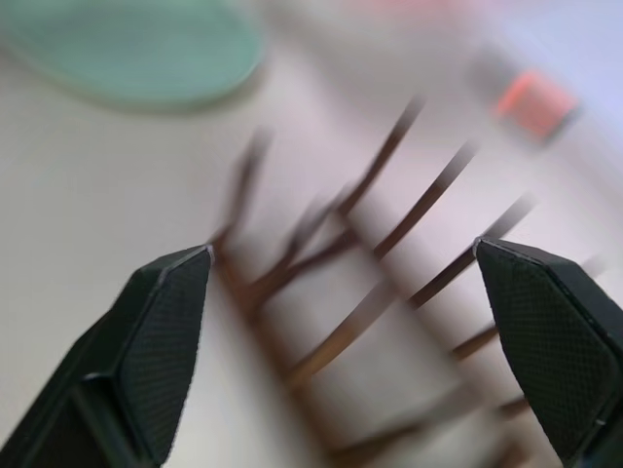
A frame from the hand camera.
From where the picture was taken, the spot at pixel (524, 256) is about 0.082 m away.
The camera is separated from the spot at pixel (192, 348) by 0.086 m.
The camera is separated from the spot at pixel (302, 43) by 0.418 m.
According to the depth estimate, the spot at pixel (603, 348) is 0.061 m from the camera.
